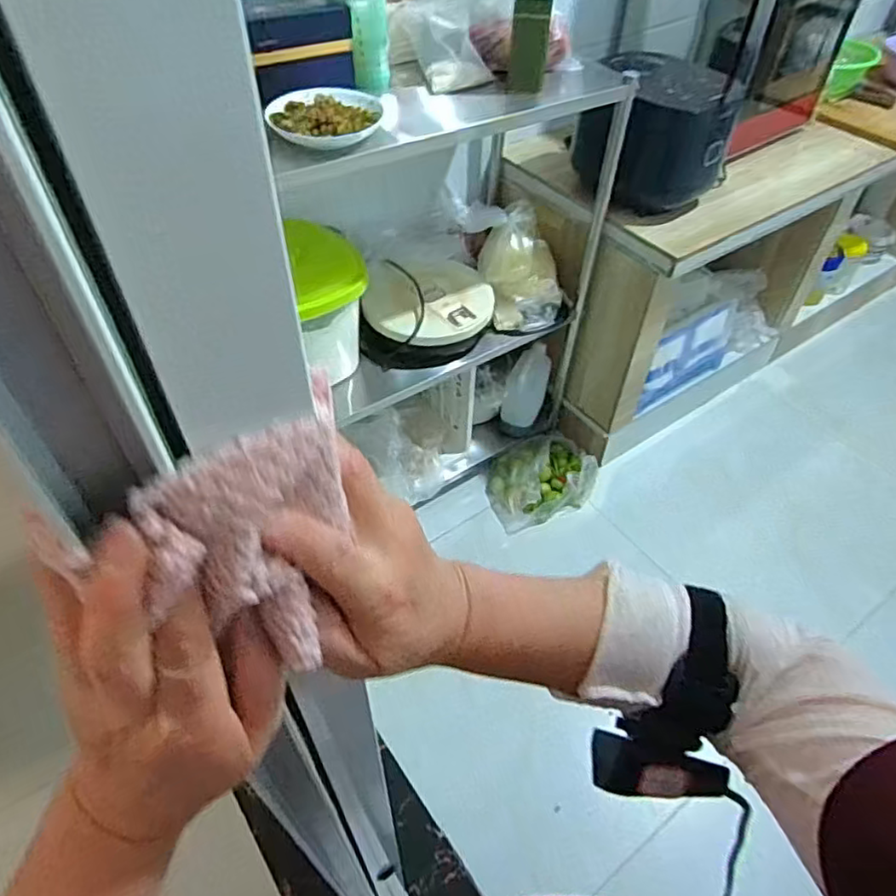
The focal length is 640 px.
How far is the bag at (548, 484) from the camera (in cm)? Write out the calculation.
Edge pixels: (489, 503), (594, 457)
Physical size ≈ 31.0 cm
Size in pixels = sqrt((594 - 489)^2 + (503 - 457)^2) = 115 px
Distance = focal length * physical size / size in pixels = 640 * 31.0 / 115 = 172.5 cm
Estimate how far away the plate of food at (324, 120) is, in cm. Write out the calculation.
Edge pixels: (263, 118), (383, 118)
Physical size ≈ 17.9 cm
Size in pixels = 383 - 263 = 120 px
Distance = focal length * physical size / size in pixels = 640 * 17.9 / 120 = 95.5 cm
